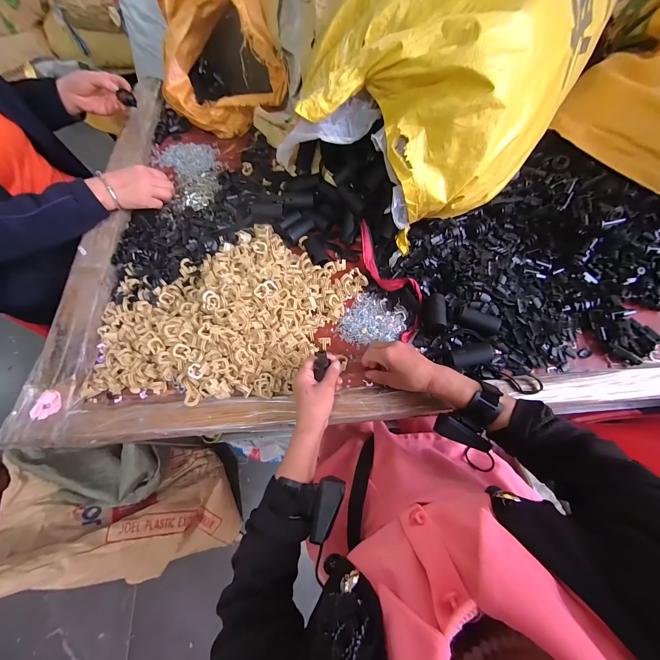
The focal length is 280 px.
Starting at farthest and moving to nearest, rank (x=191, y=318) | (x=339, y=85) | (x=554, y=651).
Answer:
(x=191, y=318), (x=339, y=85), (x=554, y=651)

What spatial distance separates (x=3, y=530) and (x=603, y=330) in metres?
1.285

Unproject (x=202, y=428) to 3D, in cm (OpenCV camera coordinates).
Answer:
(-19.8, 15.2, 43.3)

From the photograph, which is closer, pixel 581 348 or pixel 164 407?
pixel 164 407

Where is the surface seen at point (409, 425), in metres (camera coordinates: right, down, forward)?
(0.165, 0.199, 0.580)

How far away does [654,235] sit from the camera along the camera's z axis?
0.489 meters

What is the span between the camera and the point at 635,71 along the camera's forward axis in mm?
486

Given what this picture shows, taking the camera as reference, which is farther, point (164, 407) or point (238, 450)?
point (238, 450)

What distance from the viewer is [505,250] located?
1.716 feet

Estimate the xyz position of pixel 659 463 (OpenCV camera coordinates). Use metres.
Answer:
(0.749, 0.303, 0.635)

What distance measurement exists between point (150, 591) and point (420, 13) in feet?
5.137

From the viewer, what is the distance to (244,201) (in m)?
0.569

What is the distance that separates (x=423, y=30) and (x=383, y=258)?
0.306 meters

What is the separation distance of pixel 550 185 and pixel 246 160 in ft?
2.063

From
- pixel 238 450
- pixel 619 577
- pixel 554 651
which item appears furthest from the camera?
pixel 238 450

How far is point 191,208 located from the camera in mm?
571

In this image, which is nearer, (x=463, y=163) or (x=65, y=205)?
(x=463, y=163)

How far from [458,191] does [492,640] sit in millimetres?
476

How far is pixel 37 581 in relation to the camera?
520 mm

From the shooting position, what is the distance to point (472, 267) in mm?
502

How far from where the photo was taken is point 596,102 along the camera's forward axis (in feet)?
1.693

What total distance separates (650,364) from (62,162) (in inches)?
50.40

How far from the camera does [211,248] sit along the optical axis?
0.520 meters
